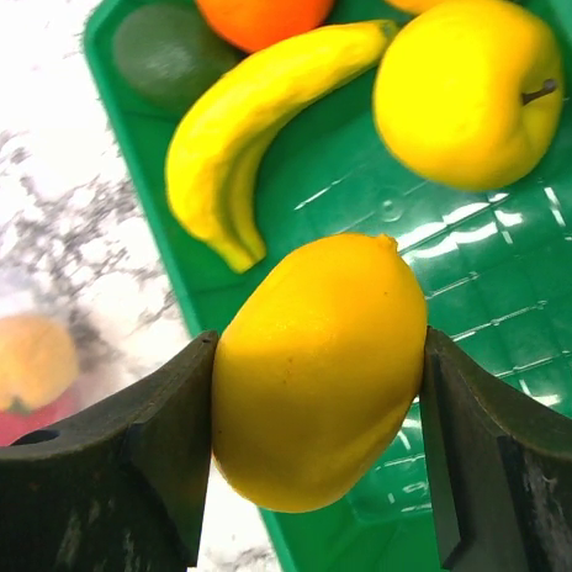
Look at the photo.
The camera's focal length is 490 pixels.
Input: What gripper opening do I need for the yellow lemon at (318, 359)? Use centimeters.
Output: 5.3
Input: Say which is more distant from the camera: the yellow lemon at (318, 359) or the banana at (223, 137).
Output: banana
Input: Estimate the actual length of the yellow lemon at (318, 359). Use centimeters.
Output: 7.5
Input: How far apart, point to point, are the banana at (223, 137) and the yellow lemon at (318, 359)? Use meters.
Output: 0.168
